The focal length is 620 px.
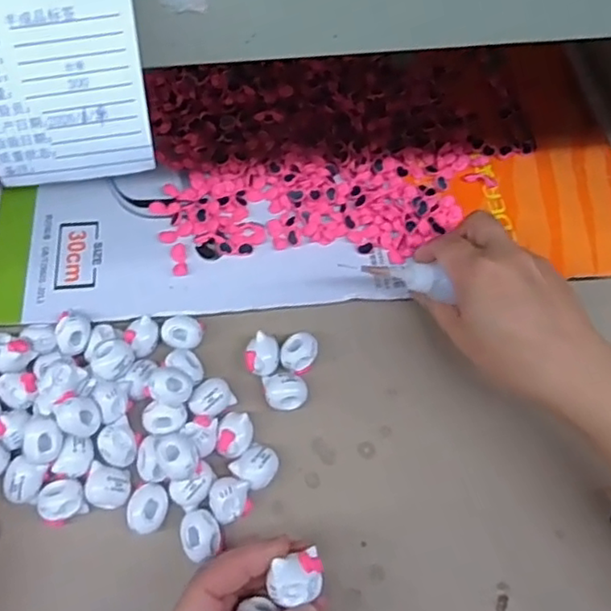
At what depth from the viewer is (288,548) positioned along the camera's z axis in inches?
12.50

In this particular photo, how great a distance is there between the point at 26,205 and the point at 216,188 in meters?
0.137

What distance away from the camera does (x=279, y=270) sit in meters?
0.421

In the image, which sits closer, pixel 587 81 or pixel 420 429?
pixel 420 429

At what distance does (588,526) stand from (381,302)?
0.172m

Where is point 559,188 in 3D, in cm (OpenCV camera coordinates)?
(18.0, -8.5, 45.4)

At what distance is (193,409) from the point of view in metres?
0.377

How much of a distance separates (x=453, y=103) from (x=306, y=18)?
0.303 metres

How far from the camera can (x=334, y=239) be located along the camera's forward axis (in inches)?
16.82

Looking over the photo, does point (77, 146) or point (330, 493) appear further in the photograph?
point (330, 493)

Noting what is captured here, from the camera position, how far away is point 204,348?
40.8 centimetres

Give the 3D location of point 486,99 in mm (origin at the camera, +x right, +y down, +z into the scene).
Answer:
(144, -165, 491)

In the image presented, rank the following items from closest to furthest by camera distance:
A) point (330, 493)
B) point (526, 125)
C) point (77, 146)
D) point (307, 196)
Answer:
point (77, 146)
point (330, 493)
point (307, 196)
point (526, 125)

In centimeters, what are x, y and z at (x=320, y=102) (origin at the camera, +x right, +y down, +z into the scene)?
(1.2, -15.8, 46.9)

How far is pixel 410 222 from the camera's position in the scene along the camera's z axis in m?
0.433

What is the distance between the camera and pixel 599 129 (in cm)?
48.5

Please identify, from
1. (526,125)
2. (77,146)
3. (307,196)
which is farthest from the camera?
(526,125)

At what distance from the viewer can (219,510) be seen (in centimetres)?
35.3

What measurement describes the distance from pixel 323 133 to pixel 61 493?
29.4cm

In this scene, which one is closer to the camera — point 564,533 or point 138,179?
point 564,533

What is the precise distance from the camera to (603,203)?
0.455 metres

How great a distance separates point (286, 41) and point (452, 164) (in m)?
0.267

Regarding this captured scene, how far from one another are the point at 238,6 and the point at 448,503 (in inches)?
11.98
